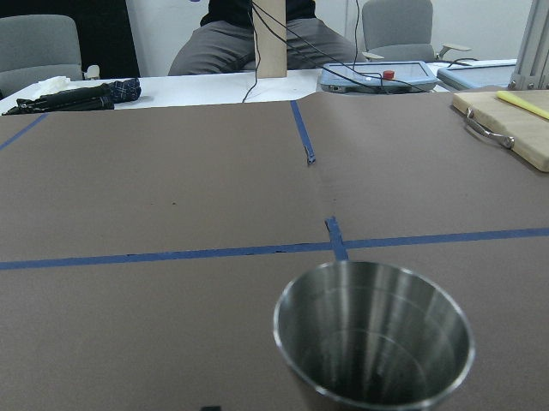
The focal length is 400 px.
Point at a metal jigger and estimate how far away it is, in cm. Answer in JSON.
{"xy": [372, 343], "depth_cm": 17.6}
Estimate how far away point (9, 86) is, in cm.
204.4
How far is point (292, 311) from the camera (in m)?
0.166
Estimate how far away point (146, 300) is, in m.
0.277
